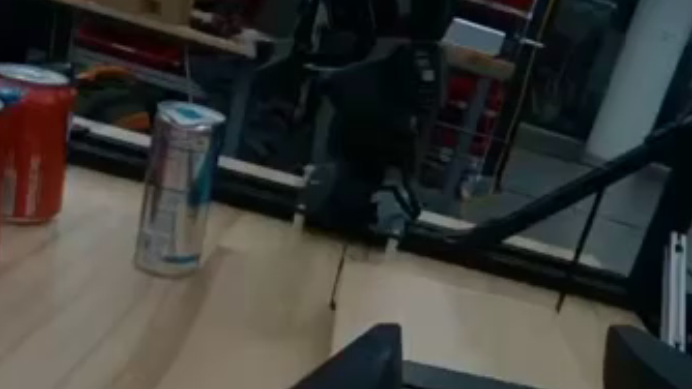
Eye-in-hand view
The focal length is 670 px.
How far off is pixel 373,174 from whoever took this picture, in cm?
78.4 centimetres.
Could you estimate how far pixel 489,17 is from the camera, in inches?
Maybe 127.6 inches.
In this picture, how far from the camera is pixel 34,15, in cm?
Pixel 34,15 sits about 317.7 centimetres away.
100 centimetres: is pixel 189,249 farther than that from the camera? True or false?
false
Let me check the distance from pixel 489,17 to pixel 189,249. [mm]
Roughly 2930 millimetres in a straight line.
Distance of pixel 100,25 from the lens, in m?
Roughly 3.481 metres.
